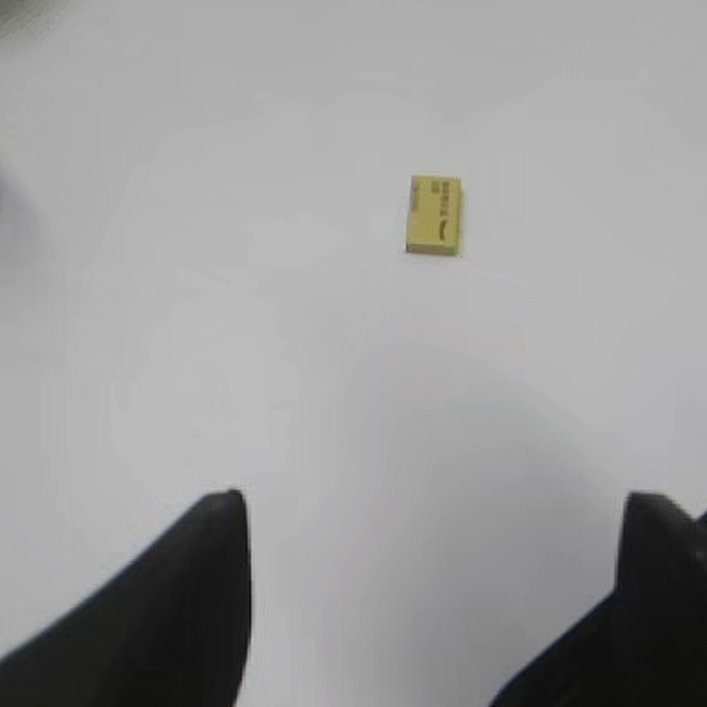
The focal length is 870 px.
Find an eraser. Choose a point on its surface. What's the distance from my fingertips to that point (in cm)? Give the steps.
Where the fingertips would meet: at (428, 553), depth ≈ 12.0 cm
Eraser: at (437, 196), depth ≈ 36.4 cm
Forward = object depth - fingertip depth = 36.4 - 12.0 = 24.4 cm
Right of the fingertips ≈ 0.8 cm
Down from the fingertips ≈ -8.4 cm
Total distance = √(forward² + right² + down²) = √(24.4² + 0.8² + (-8.4)²) = 25.8 cm
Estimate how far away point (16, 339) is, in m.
0.360
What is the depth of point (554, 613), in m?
0.320
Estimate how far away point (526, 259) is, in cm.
36.6
